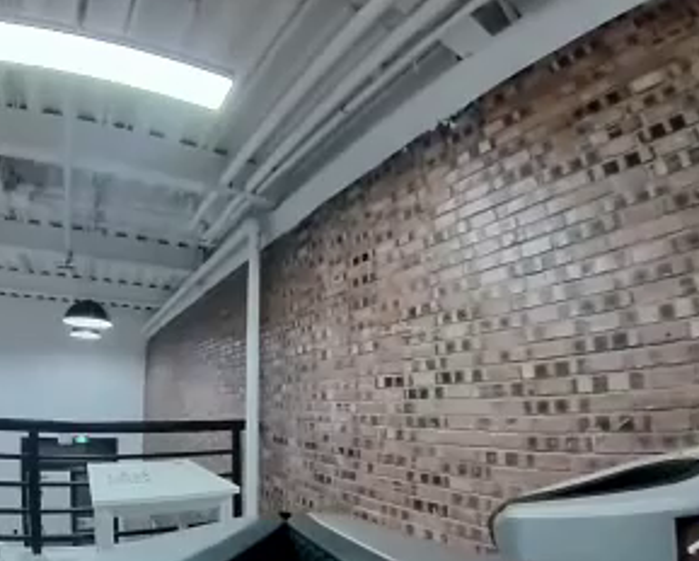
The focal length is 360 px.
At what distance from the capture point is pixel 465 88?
1636 millimetres

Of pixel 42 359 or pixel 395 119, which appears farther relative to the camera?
pixel 42 359

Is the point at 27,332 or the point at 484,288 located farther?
the point at 27,332

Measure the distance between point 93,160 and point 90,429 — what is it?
5.906ft

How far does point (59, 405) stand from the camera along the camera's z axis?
196.78 inches

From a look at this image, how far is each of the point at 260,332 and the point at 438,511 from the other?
1.92 metres

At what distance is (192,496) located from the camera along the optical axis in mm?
1192

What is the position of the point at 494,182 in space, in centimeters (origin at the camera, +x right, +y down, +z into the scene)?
(58.6, -40.0, 147.0)

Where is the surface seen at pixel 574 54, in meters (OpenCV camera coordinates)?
(0.880, -0.884, 1.259)

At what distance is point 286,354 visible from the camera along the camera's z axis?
8.024 feet

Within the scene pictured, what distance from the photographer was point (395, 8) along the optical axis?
5.508 ft

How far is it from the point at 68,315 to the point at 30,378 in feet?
11.80

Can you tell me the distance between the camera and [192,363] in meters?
4.17

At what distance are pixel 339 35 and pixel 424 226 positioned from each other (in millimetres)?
917

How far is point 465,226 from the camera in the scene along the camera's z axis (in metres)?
1.54

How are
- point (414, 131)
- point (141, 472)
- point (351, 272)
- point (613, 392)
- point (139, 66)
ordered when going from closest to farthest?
1. point (613, 392)
2. point (139, 66)
3. point (141, 472)
4. point (414, 131)
5. point (351, 272)

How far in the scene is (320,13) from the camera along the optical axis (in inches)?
67.93

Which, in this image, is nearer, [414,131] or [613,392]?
[613,392]

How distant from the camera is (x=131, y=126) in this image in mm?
2272

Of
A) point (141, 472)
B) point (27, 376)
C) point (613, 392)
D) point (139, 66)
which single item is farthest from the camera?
point (27, 376)

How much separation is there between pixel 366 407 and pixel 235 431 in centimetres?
123.4

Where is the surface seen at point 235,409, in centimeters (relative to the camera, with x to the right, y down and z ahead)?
(-98.5, 113.2, 295.1)

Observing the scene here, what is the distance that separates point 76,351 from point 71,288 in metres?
1.35
